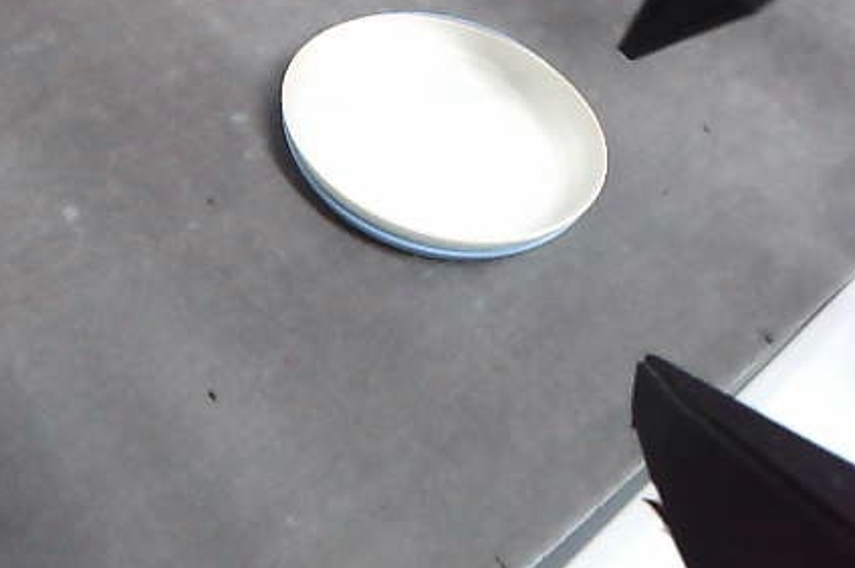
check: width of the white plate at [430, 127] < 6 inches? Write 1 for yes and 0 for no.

0

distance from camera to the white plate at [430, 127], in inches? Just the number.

23

